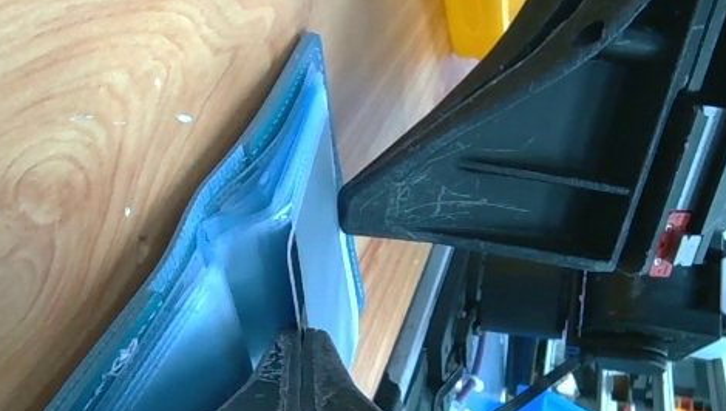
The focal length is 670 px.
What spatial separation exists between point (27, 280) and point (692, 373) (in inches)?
214.59

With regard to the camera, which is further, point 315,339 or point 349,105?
point 349,105

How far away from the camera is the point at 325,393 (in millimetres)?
101

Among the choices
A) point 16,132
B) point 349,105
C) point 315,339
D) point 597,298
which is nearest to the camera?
point 16,132

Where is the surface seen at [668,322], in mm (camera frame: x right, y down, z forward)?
(172, 67, 388)

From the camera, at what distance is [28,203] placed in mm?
92

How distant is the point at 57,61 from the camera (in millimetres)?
97

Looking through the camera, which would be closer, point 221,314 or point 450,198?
point 221,314

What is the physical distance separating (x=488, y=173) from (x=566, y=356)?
0.275 m

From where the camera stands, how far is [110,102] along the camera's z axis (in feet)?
0.357

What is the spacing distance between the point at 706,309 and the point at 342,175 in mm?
283

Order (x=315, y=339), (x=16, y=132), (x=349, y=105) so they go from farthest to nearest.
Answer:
(x=349, y=105)
(x=315, y=339)
(x=16, y=132)

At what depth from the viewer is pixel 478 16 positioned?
1.131ft

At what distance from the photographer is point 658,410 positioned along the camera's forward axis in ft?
15.128

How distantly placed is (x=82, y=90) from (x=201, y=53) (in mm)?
37

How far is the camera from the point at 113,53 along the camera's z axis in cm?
10.9

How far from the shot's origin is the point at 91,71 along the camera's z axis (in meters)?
0.104

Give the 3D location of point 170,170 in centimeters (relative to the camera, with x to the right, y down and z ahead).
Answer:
(-3.7, -0.7, 12.6)

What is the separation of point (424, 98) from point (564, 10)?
0.129 m

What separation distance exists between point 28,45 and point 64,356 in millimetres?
47

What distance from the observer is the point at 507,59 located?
19.9 centimetres

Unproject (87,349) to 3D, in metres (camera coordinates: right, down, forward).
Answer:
(-0.045, 0.024, 0.105)
